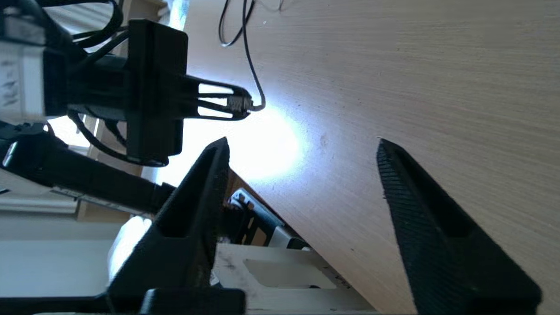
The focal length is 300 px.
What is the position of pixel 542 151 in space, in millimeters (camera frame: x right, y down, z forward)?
(177, -4, 199)

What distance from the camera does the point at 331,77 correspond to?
379 mm

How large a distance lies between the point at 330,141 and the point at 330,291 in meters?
0.196

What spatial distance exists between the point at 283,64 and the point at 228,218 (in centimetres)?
33.1

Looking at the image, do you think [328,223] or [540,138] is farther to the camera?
[328,223]

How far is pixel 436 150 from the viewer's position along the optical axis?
0.259 metres

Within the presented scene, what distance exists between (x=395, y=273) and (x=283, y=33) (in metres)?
0.388

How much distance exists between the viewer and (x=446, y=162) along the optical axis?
9.84 inches

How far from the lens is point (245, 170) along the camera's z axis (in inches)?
21.15

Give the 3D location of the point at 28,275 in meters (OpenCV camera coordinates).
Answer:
(-1.193, 0.560, 1.403)

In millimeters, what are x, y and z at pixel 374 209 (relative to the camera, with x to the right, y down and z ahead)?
(97, 53, 306)

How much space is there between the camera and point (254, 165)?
51.3cm

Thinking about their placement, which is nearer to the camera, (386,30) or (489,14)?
(489,14)

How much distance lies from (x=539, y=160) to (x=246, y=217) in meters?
0.507

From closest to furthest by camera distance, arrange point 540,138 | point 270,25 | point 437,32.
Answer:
point 540,138 < point 437,32 < point 270,25

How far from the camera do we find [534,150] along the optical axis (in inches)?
7.96

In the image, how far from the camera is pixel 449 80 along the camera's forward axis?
256mm

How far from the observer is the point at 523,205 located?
0.669ft

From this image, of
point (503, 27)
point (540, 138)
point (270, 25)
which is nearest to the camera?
point (540, 138)

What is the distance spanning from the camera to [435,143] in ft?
0.851

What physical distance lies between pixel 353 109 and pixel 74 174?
393 millimetres

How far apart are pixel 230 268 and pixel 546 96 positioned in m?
0.331

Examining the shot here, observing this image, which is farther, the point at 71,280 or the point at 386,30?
the point at 71,280
